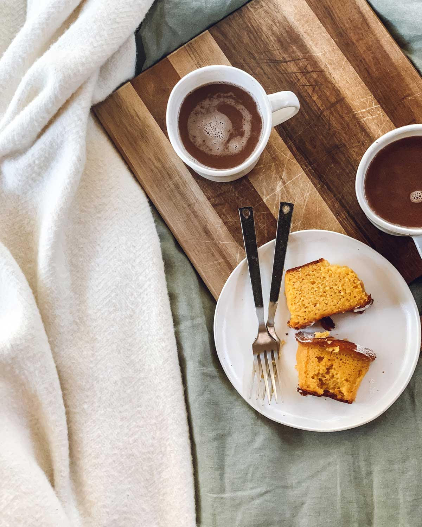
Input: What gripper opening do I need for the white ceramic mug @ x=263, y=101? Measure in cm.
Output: It's about 10.3cm across.
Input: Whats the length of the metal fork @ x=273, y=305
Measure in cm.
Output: It measures roughly 19.0cm.
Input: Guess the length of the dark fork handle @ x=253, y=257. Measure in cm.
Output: Looks like 11.1cm.
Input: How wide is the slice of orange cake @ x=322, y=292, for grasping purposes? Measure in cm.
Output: Probably around 5.4cm.
